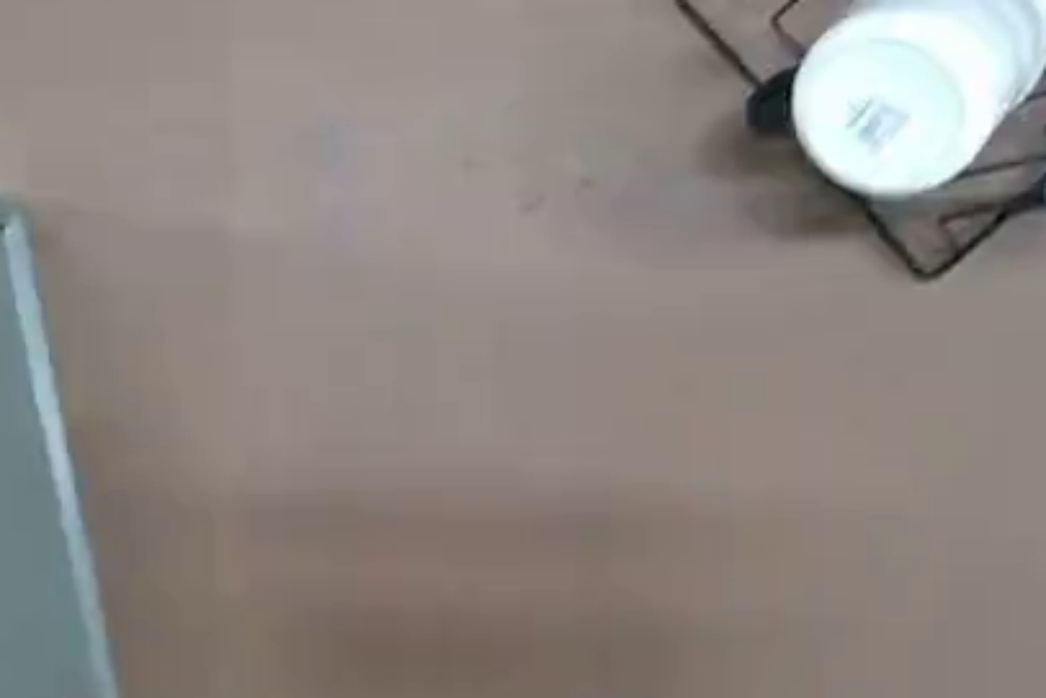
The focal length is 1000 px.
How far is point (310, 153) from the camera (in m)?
0.595
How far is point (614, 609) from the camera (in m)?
0.624
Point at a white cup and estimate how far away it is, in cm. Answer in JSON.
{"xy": [944, 45], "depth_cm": 42.3}
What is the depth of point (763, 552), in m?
0.616
